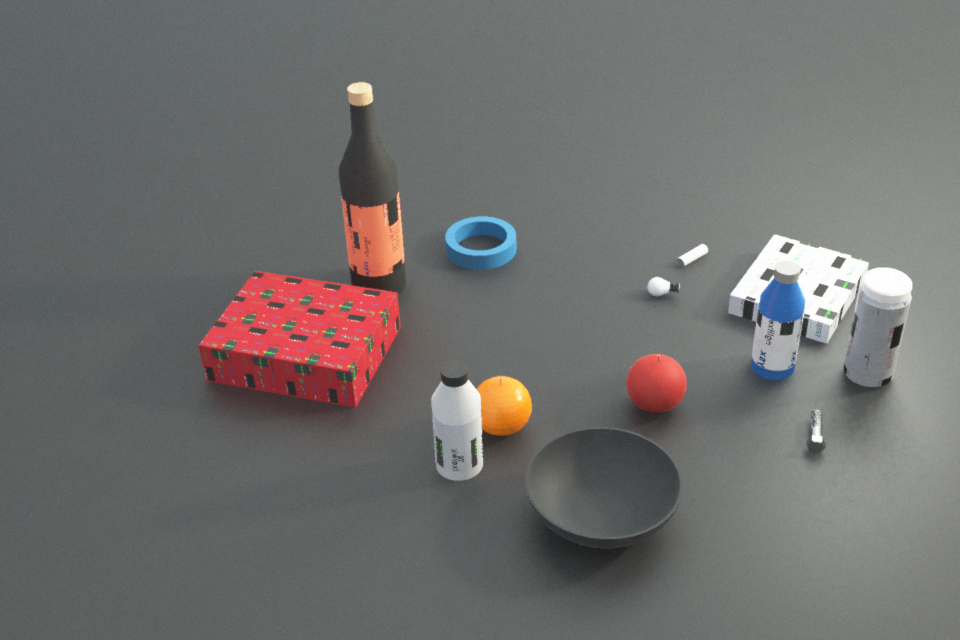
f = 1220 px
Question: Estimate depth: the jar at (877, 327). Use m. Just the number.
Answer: 1.43

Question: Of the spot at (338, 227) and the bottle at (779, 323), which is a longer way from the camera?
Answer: spot at (338, 227)

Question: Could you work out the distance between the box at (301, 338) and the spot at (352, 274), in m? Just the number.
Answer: 0.18

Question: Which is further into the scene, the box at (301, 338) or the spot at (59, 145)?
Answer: spot at (59, 145)

